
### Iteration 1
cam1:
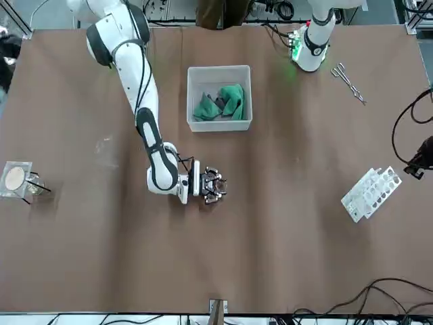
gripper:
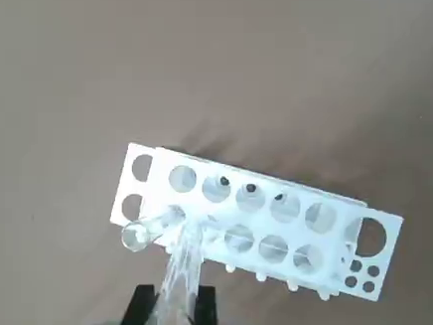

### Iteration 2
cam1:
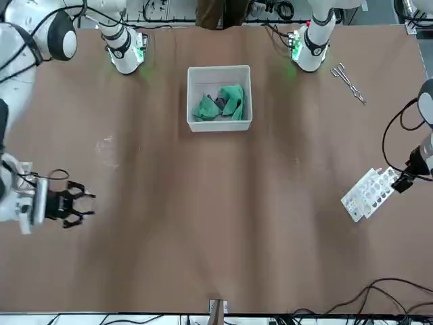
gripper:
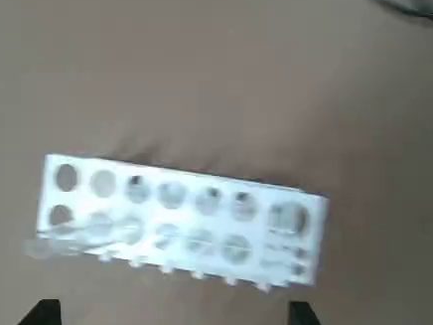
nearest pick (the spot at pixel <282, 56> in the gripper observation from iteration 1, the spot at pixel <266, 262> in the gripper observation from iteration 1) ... spot at pixel <266, 262> in the gripper observation from iteration 1
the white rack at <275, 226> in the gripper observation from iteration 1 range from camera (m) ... 0.30
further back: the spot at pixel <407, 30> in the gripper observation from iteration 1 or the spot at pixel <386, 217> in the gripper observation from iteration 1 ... spot at pixel <407, 30> in the gripper observation from iteration 1
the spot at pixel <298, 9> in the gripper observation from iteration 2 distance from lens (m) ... 0.41
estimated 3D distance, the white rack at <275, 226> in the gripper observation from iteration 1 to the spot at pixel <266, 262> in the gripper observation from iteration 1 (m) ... 0.03
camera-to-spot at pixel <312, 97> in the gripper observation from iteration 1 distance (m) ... 0.40
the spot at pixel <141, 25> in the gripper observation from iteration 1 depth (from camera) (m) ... 0.41
